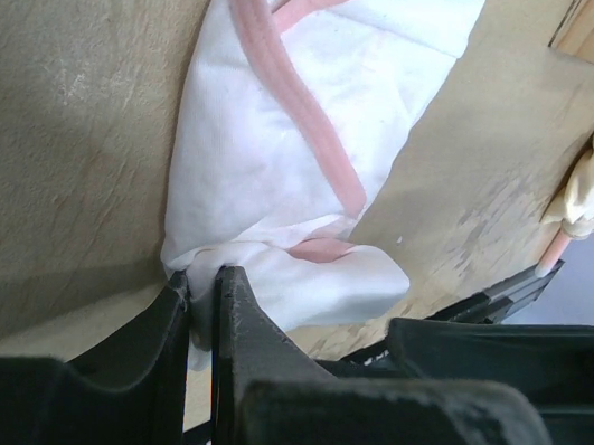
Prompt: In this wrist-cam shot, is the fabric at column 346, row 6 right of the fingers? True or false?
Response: True

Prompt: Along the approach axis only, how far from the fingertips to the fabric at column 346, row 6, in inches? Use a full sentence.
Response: Only counting the approach direction, the fabric at column 346, row 6 is forward of the fingertip plane by 1.6 inches.

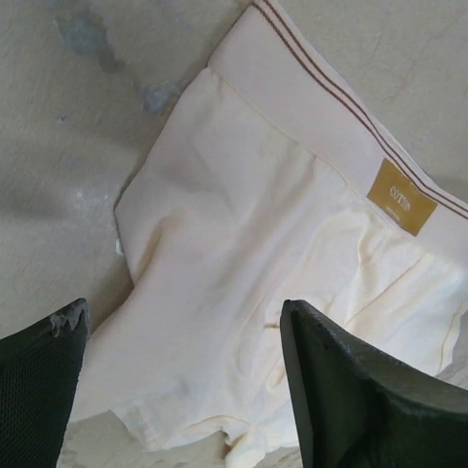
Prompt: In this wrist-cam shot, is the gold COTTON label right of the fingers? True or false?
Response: True

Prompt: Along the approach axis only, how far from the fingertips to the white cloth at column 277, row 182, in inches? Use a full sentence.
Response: Only counting the approach direction, the white cloth is forward of the fingertip plane by 3.2 inches.

